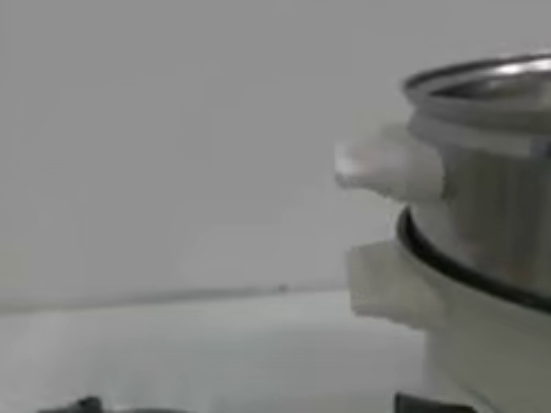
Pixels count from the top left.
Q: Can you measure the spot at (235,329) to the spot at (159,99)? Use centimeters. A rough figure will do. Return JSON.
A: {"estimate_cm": 22}
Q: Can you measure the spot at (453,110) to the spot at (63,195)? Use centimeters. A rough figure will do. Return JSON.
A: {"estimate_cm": 47}
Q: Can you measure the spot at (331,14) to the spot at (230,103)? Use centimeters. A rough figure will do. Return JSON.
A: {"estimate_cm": 12}
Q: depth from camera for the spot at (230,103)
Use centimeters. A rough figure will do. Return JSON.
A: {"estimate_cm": 66}
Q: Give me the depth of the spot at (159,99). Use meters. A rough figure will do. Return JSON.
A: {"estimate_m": 0.66}
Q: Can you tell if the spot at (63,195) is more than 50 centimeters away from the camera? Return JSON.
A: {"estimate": true}
